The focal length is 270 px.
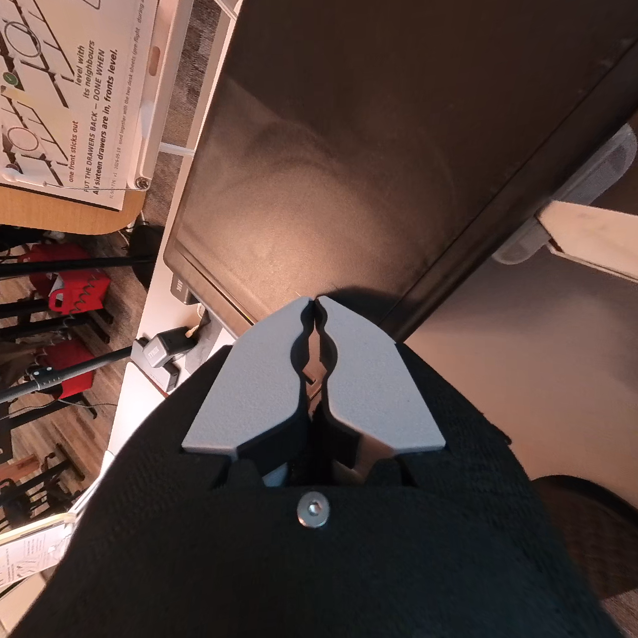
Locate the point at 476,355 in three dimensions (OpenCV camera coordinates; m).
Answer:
(0.181, 0.042, 0.315)

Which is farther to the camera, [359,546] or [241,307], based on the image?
[241,307]

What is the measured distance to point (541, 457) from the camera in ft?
1.016

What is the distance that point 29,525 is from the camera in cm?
60.3

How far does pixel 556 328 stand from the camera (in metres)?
0.276

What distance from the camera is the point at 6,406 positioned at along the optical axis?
1.767m

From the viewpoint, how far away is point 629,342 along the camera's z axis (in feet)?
0.835

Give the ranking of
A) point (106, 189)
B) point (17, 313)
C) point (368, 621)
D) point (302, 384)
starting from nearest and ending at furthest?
point (368, 621)
point (302, 384)
point (106, 189)
point (17, 313)

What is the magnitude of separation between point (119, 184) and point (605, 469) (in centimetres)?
56.8

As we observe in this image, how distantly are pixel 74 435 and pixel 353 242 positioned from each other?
4.211 metres

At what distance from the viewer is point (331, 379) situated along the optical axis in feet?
0.265

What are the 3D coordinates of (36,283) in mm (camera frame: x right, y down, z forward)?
(-1957, -249, 1881)

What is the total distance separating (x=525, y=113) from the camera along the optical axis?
0.306 feet

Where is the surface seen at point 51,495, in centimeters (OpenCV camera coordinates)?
(-338.2, 223.0, 342.8)

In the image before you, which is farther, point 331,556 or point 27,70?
point 27,70

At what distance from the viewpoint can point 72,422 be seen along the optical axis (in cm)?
295.2

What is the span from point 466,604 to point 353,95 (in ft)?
0.509

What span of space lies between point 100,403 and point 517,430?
3.205 meters

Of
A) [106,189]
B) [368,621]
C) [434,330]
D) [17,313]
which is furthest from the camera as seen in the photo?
[17,313]

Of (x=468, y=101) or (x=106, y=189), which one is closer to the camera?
(x=468, y=101)

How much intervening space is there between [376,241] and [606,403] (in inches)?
12.57

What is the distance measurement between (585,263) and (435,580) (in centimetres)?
12.7

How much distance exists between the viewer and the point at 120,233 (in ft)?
5.405
